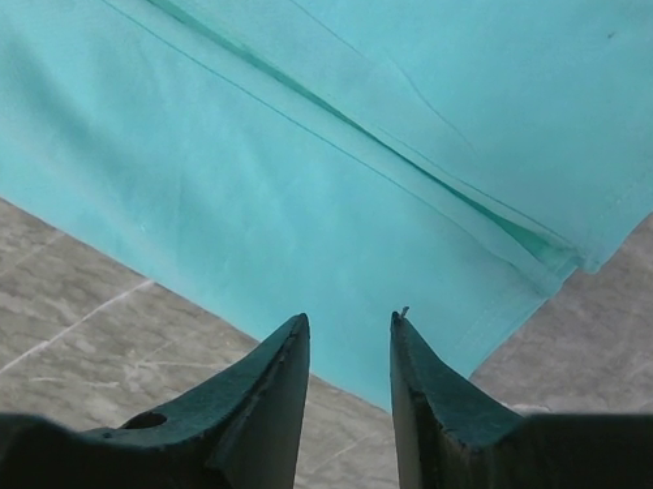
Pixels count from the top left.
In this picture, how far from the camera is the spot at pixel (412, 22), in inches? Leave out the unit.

8.2

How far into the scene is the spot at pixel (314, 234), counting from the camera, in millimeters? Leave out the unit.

244

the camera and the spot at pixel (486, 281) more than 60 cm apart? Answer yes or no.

No.

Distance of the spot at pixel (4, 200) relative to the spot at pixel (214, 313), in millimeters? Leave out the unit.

107

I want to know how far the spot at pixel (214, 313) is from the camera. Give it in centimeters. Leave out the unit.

25.7

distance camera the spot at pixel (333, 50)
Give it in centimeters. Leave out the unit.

21.3

